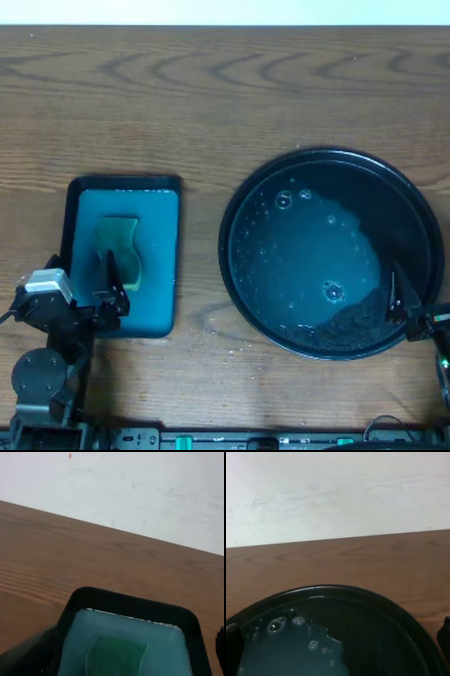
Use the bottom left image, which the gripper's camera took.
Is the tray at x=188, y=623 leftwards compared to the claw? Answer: no
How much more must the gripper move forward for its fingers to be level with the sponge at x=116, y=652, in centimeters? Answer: 11.2
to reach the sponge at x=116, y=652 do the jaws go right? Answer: no
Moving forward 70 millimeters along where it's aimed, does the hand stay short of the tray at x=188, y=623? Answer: yes
